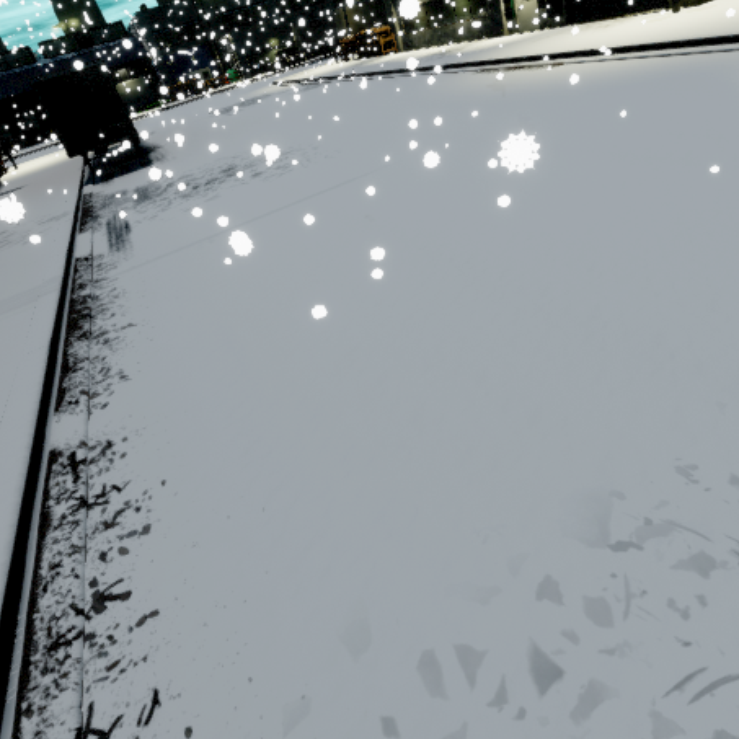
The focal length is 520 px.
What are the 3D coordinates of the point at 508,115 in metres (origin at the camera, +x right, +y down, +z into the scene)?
(3.28, -6.04, 11.79)

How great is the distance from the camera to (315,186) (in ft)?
36.0

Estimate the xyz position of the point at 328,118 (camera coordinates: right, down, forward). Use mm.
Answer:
(-1528, -9432, 18638)

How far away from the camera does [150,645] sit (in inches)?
128

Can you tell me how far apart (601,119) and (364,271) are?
634 cm

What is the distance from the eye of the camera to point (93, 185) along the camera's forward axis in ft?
65.7

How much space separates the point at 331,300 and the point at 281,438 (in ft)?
7.66

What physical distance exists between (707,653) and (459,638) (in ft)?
3.65

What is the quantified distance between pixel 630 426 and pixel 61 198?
19.7 m

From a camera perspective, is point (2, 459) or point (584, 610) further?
point (2, 459)

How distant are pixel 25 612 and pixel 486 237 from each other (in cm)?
586

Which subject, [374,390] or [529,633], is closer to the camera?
[529,633]

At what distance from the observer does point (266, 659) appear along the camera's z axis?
3.00m

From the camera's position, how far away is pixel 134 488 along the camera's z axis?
443cm

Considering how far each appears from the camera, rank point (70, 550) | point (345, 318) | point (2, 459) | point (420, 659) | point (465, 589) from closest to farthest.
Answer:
point (420, 659) → point (465, 589) → point (70, 550) → point (2, 459) → point (345, 318)

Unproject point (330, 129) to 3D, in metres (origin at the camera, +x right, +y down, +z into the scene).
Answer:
(-1.29, -7.95, 16.49)

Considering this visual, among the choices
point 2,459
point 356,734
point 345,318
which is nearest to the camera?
point 356,734

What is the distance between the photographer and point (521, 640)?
108 inches

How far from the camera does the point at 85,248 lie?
11.4m

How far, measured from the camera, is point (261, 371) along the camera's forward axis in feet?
17.8

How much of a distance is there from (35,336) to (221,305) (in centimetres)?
258

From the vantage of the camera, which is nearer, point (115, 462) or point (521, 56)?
point (115, 462)

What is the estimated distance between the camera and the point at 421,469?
149 inches
